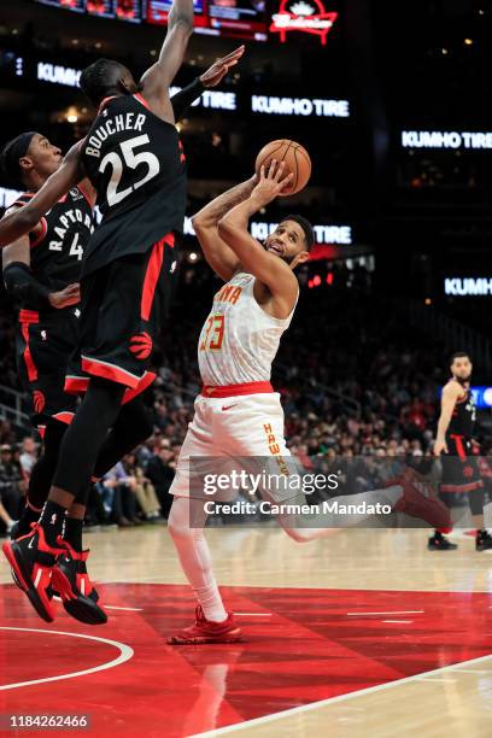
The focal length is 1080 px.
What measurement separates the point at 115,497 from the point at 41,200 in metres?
12.7

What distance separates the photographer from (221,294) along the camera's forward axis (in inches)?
248

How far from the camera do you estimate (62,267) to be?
20.0ft

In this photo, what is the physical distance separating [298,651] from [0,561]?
6689mm

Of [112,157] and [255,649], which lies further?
[255,649]

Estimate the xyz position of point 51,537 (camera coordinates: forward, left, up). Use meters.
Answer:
(4.28, 0.77, -0.67)

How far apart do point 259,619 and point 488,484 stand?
28.5ft

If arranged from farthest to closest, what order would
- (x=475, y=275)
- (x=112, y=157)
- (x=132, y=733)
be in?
(x=475, y=275), (x=112, y=157), (x=132, y=733)

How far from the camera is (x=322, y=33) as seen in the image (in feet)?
114

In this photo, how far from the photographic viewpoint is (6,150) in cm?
597

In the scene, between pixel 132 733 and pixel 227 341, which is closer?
pixel 132 733

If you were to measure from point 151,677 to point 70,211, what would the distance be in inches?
105

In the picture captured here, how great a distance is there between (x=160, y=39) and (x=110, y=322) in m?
31.9

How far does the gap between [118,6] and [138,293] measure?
1133 inches

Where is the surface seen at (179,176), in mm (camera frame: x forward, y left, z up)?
(4590, 284, 817)

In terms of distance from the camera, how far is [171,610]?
7.46 m

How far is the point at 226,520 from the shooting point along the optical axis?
58.5ft

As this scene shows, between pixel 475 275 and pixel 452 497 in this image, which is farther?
pixel 475 275

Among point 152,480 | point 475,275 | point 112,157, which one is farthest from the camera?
point 475,275

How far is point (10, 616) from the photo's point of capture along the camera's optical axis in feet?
23.3

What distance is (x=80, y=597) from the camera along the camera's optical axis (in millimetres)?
4301

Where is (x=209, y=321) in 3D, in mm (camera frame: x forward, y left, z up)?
(6223, 212, 274)

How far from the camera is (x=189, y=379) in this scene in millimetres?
25281
